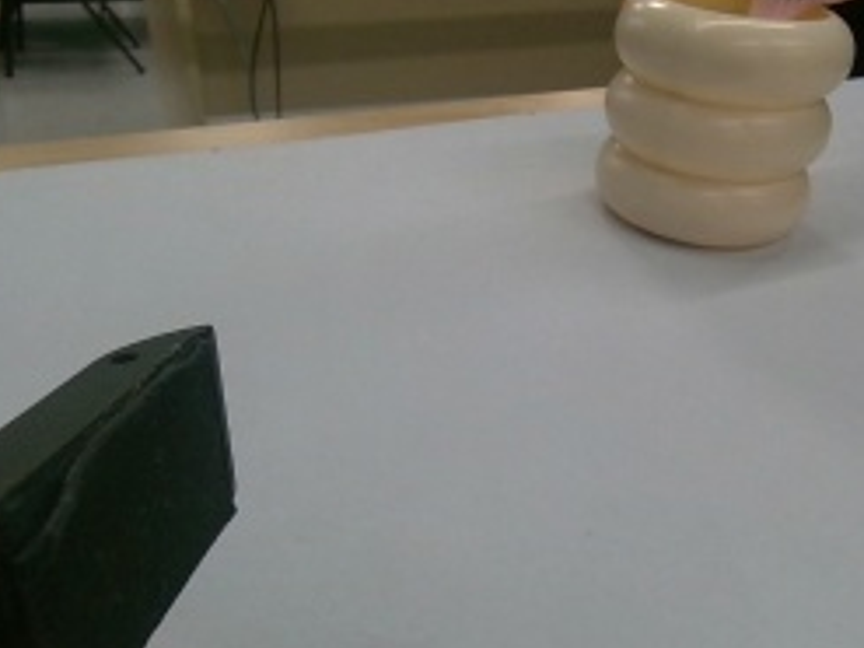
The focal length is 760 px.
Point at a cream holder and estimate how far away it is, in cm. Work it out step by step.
Position in the image: (718, 113)
Edges: (608, 93), (827, 141)
Size in the image = √((827 - 608)² + (141 - 93)²) = 224 px
Real size ≈ 9.8 cm
Depth = focal length · real size / size in the image = 760 · 9.8 / 224 = 33.3 cm
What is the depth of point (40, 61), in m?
2.867
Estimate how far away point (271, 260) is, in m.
0.310
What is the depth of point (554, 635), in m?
0.176
